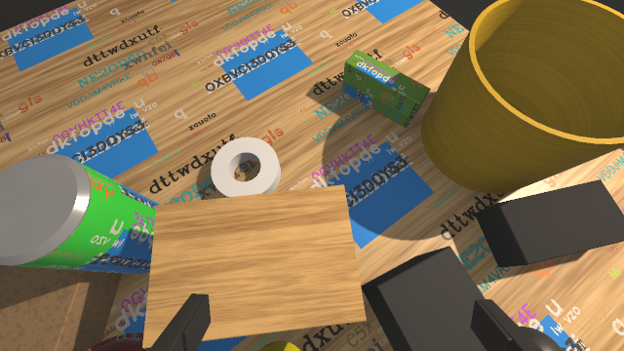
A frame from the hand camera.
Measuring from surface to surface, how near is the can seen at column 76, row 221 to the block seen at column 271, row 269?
30 mm

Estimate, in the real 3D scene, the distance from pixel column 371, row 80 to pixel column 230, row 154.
163 mm

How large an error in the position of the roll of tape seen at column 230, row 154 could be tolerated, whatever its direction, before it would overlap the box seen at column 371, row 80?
113 mm

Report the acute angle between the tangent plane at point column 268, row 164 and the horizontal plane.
0°

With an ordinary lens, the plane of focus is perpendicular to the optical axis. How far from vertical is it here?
68°

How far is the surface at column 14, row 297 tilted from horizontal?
0°

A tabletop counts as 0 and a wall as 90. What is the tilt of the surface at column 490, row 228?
90°

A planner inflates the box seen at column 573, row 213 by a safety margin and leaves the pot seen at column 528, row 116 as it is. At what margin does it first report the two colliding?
11 mm

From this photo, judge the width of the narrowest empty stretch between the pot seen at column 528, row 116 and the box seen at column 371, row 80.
6 mm

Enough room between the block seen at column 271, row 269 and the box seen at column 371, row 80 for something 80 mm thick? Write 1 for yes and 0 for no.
1

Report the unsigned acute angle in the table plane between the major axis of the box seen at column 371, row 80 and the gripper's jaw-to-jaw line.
36°

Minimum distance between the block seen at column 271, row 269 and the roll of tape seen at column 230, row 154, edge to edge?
25 mm

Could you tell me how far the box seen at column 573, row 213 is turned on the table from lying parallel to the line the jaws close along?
14°

